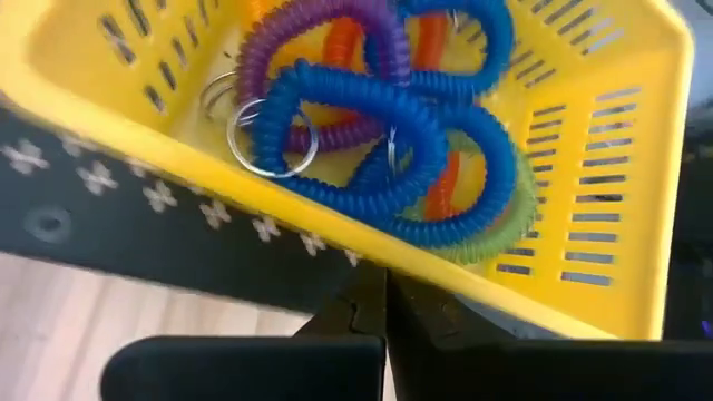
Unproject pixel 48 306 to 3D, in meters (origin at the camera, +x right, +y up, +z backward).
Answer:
(-0.164, -0.056, -0.192)

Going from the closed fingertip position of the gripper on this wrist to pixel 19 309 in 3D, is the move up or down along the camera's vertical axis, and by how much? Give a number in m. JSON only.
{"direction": "down", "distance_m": 0.038}

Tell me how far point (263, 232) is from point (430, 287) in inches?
1.88

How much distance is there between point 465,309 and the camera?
69mm

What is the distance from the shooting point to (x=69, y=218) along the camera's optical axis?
0.280 feet

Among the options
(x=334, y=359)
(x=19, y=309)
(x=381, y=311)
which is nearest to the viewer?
(x=334, y=359)

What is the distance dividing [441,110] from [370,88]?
1.34 inches

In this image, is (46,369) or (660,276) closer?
(660,276)

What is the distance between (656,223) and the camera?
0.477 ft

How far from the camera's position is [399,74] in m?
0.124

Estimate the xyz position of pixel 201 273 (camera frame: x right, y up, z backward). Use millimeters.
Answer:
(-41, -19, -96)

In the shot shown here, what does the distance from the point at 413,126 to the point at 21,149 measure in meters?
0.103

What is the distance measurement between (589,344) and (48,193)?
4.25 inches

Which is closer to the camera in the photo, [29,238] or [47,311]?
[29,238]

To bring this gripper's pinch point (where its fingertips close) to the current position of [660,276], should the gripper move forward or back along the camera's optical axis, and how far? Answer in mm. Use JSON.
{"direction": "forward", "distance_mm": 31}

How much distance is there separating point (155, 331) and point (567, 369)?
23.2 centimetres

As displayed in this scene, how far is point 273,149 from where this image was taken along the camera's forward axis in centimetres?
12.1

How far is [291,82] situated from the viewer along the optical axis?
0.116m

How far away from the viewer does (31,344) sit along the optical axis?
0.616 ft

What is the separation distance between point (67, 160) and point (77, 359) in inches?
6.59

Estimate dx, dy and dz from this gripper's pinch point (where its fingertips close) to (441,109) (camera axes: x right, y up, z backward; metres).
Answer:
(0.022, 0.053, -0.025)

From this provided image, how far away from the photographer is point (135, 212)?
0.091 m

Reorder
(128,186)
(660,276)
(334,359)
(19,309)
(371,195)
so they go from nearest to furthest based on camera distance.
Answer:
1. (334,359)
2. (128,186)
3. (371,195)
4. (660,276)
5. (19,309)

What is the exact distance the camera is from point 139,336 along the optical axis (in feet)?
0.680

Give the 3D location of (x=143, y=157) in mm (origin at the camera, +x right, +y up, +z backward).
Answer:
(-46, 10, -77)

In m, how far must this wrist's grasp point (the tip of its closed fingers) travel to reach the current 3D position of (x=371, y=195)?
0.023

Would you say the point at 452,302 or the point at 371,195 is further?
the point at 371,195
